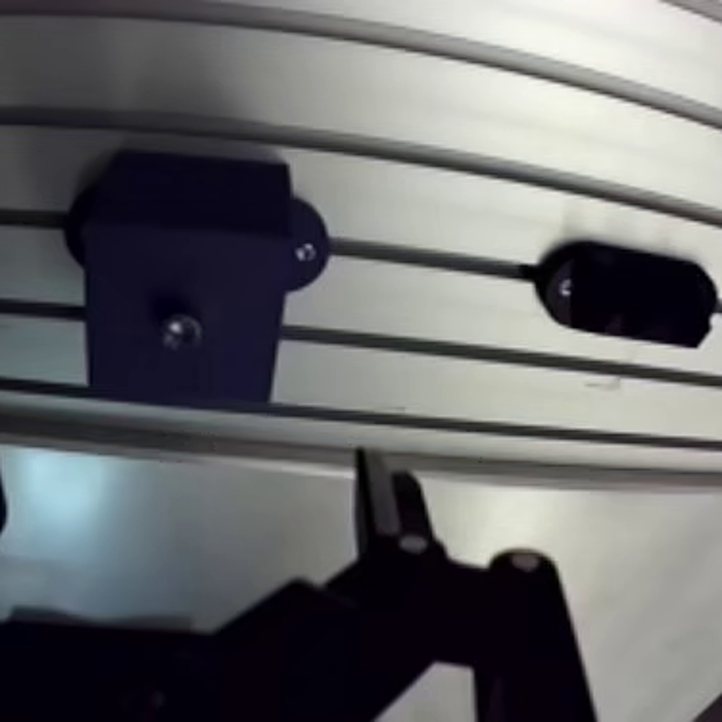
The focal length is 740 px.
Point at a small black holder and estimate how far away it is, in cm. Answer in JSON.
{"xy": [194, 239], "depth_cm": 25.1}
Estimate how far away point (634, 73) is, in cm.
28.0
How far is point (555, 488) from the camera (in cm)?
42.2
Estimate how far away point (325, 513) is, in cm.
42.7
